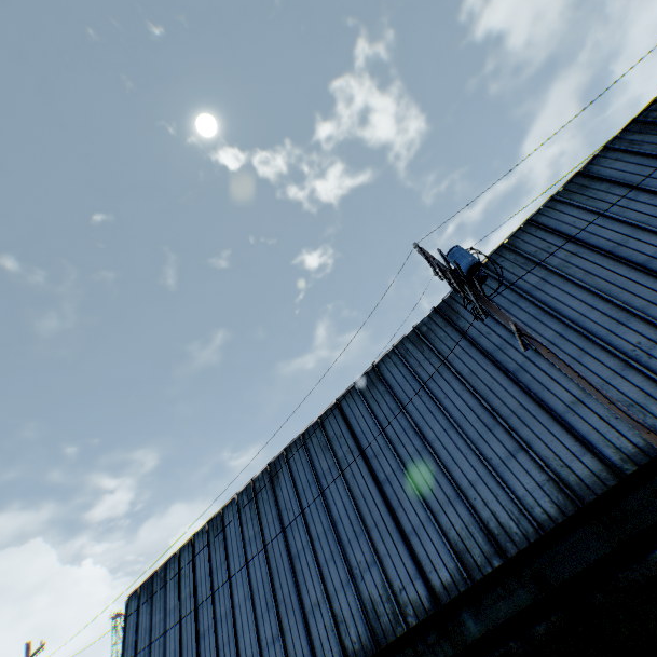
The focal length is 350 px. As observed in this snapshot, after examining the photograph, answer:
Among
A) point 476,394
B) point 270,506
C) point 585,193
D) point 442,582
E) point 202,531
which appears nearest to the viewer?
point 442,582

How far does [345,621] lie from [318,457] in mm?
6594

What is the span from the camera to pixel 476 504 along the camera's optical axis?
1243 centimetres

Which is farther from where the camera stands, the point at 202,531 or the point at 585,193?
the point at 202,531

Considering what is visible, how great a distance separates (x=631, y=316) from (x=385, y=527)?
12.0 metres

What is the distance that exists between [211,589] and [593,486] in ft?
62.0

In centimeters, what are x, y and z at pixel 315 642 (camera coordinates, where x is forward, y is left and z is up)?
(1394, 52, -1258)

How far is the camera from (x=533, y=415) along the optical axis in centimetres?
1250

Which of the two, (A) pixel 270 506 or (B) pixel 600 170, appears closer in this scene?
(B) pixel 600 170

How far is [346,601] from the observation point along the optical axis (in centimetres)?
1385

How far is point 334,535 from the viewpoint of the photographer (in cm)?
1533

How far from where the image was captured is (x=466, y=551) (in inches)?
472

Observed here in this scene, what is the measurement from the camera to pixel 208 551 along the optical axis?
2011cm

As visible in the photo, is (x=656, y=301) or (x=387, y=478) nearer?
(x=656, y=301)

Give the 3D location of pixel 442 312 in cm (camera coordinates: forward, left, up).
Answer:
(1705, -565, 80)

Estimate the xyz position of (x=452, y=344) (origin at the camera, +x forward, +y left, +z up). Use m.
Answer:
(15.91, -5.71, -0.74)

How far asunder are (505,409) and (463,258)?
7162mm

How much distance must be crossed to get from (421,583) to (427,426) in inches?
219

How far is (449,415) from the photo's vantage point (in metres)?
14.4

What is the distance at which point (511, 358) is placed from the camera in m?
13.9

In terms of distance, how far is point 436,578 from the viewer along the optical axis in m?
12.2

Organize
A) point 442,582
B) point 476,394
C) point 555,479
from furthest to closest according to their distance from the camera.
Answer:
point 476,394 → point 442,582 → point 555,479

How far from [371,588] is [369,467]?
4390 mm
